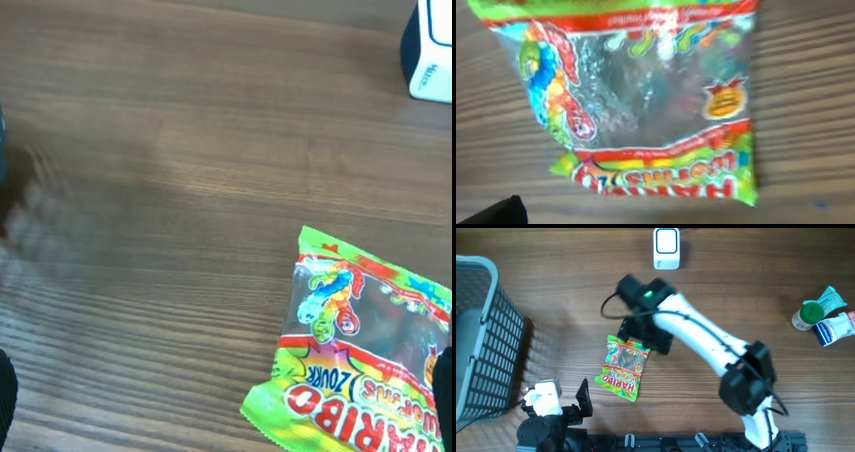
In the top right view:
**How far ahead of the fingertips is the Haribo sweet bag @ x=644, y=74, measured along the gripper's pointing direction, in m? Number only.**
0.098

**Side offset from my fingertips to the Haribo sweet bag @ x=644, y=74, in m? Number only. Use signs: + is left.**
0.032

